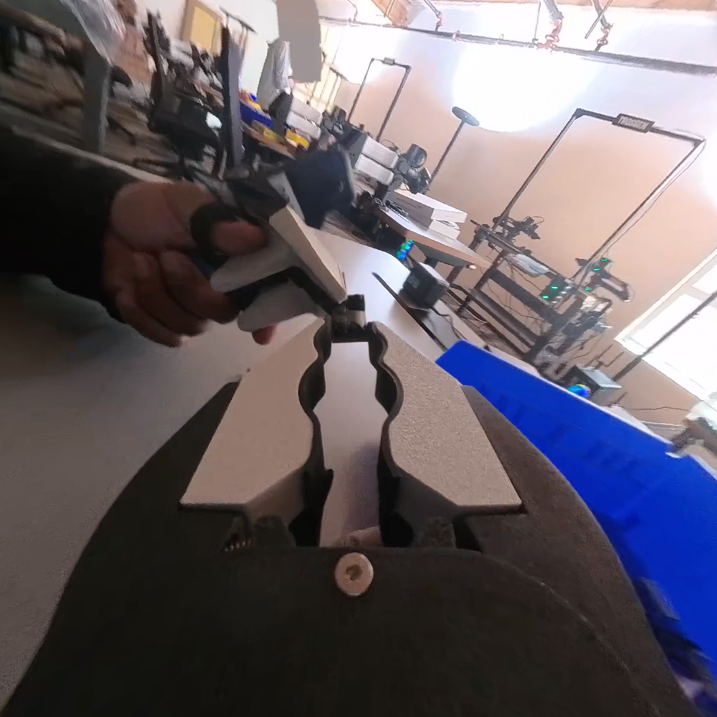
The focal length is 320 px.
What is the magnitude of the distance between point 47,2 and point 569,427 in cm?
190.4

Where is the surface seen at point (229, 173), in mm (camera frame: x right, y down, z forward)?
(-77, -111, 190)

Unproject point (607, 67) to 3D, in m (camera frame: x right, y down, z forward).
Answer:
(2.373, -2.784, 3.059)

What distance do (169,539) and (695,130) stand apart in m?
4.32

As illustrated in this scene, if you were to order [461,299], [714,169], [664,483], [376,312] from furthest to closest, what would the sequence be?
1. [461,299]
2. [714,169]
3. [376,312]
4. [664,483]

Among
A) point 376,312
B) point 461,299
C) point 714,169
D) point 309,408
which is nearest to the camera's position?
point 309,408

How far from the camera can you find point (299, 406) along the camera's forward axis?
0.09 metres

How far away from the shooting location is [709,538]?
287mm

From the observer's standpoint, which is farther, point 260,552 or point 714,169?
point 714,169

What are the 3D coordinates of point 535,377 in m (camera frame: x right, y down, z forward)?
(0.152, 0.015, 0.281)

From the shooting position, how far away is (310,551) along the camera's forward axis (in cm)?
5.4

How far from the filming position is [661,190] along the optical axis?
2108mm

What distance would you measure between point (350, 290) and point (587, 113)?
3.15 m

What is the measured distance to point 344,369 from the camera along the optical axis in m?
0.34

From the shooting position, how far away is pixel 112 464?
0.17 m

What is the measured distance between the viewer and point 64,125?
2.49 m

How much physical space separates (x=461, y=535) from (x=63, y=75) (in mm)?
5645

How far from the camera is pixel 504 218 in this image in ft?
9.76

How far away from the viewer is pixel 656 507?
328 millimetres

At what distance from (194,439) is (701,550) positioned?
1.386 ft

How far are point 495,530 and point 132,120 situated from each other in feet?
16.13

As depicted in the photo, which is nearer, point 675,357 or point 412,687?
point 412,687

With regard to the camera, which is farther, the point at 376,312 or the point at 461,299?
the point at 461,299
